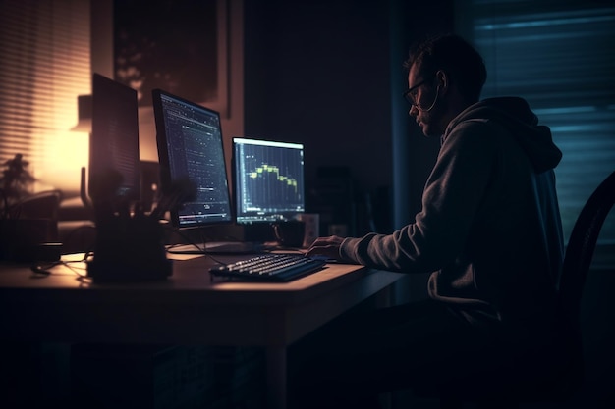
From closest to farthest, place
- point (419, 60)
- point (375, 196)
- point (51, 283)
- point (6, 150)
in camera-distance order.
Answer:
1. point (51, 283)
2. point (419, 60)
3. point (375, 196)
4. point (6, 150)

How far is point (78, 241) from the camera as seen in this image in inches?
129

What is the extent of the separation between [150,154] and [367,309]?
1.58m

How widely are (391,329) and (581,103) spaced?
2.13 m

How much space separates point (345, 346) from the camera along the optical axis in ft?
4.71

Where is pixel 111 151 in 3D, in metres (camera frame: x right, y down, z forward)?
(-0.49, -0.13, 1.55)

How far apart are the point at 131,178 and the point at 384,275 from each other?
2.69ft

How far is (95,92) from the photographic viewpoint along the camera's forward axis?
4.81ft

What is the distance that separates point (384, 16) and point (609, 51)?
1156mm

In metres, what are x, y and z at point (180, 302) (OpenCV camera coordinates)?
(-0.23, 0.18, 1.13)

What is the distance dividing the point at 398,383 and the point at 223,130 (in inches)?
76.0

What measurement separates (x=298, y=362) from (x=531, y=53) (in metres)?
2.40

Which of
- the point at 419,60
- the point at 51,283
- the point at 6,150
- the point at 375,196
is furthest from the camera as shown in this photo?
the point at 6,150

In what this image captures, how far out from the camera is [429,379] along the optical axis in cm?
141

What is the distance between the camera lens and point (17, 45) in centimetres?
445

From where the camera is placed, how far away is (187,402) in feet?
5.22

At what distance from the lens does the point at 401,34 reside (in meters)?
3.27

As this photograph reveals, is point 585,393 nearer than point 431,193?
No

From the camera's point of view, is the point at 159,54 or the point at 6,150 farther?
the point at 6,150

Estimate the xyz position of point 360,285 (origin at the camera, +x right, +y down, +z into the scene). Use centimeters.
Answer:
(14, 21, 163)

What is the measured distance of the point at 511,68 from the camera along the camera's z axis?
3219 millimetres

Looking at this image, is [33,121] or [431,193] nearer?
[431,193]

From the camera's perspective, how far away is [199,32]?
317 centimetres
